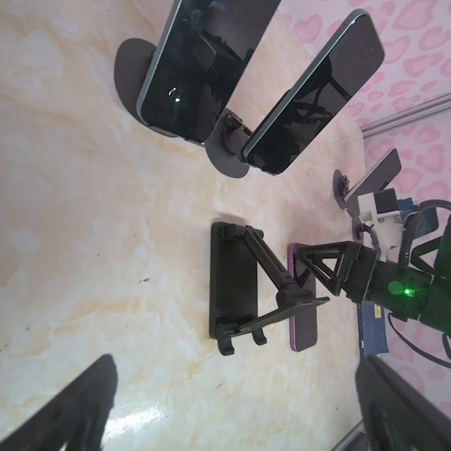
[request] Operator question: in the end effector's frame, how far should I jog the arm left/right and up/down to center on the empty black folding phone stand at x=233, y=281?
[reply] It's 0.001 metres to the left and 0.089 metres down.
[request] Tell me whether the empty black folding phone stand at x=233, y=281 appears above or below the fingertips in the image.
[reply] The empty black folding phone stand at x=233, y=281 appears above the fingertips in the image.
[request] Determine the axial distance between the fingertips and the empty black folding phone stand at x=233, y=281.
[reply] 0.162 metres or so.
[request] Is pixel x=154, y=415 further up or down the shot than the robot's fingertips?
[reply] In the shot, pixel x=154, y=415 appears further down.
